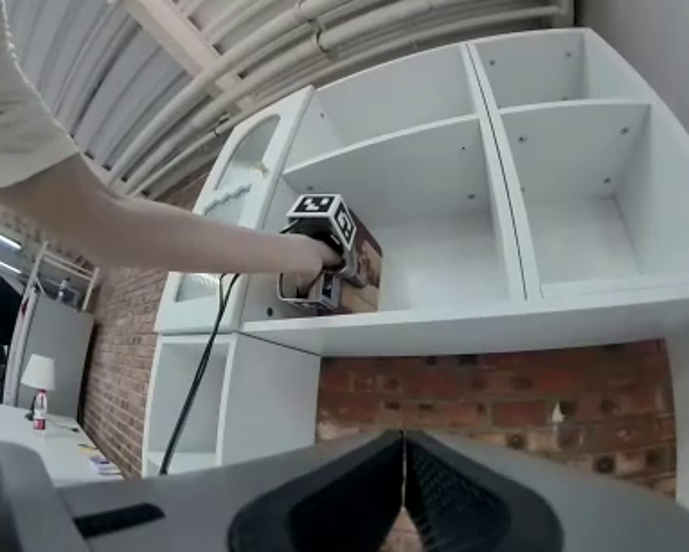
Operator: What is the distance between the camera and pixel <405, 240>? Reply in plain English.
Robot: I'd estimate 0.613 m.
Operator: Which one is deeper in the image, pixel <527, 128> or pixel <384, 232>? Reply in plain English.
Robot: It's pixel <384, 232>.
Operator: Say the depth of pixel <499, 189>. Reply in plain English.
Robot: The depth is 0.290 m.
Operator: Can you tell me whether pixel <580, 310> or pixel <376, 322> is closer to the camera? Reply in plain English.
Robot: Should be pixel <580, 310>.
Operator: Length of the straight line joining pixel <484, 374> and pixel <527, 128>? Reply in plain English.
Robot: ~0.451 m
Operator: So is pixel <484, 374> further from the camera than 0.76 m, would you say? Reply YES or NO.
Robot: NO.
